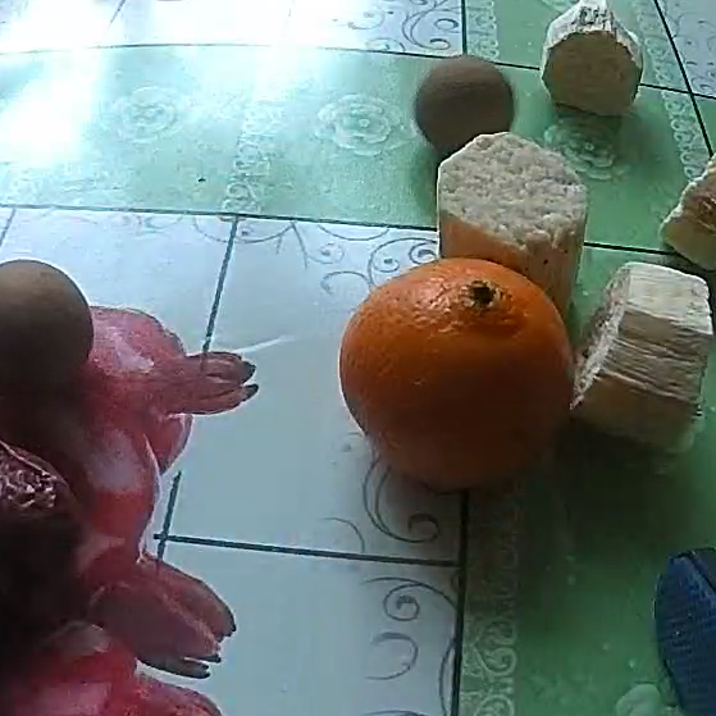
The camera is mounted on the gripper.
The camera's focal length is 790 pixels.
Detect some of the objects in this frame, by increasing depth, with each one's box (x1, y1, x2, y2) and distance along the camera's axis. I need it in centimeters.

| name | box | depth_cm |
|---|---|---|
| orange fruit | [339, 259, 574, 491] | 10.5 |
| white chunky cube | [573, 263, 713, 446] | 11.1 |
| white chunky cube | [437, 132, 588, 313] | 12.6 |
| brown round ball | [414, 55, 514, 158] | 15.5 |

